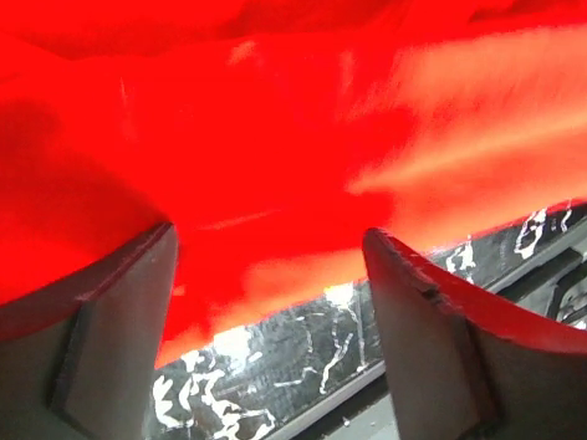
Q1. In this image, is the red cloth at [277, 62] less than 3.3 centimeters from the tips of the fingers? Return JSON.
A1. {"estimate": false}

